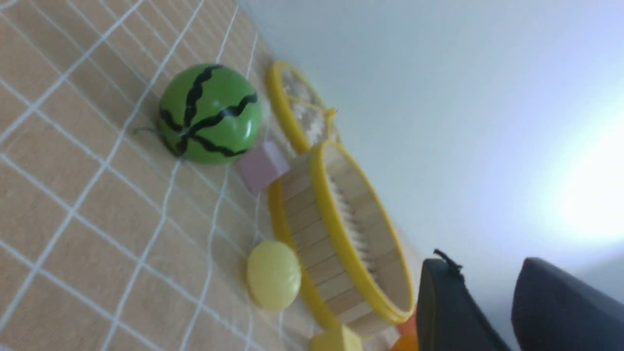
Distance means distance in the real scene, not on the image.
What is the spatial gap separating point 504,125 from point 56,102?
0.76 metres

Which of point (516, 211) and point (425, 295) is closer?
point (425, 295)

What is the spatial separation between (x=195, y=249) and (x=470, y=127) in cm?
65.2

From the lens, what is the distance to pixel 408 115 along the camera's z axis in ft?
2.65

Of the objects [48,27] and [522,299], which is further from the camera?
[48,27]

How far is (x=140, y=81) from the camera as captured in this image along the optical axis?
1.146 ft

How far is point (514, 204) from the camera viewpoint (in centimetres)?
93.3

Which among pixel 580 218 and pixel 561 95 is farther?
pixel 580 218

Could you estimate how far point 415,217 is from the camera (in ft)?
3.10

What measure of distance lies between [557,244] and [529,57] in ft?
1.55

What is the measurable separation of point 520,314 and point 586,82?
814 millimetres

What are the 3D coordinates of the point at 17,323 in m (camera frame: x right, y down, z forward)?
(-0.124, 0.060, 0.184)

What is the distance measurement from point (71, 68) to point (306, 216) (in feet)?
0.78

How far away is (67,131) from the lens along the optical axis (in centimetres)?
25.7

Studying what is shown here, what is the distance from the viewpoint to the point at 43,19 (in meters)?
0.28

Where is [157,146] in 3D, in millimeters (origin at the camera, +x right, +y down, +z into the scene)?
(-118, -26, 330)

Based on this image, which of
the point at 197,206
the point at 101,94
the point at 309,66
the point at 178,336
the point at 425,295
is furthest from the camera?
the point at 309,66

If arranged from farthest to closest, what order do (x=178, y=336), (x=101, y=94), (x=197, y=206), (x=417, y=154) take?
(x=417, y=154) > (x=197, y=206) > (x=101, y=94) > (x=178, y=336)

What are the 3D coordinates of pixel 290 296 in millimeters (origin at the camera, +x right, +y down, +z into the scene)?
(-20, 93, 354)

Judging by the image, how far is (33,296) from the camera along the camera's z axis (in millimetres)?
196

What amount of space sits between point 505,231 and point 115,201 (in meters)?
0.90

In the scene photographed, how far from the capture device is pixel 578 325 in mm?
89

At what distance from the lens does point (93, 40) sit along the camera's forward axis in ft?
1.05
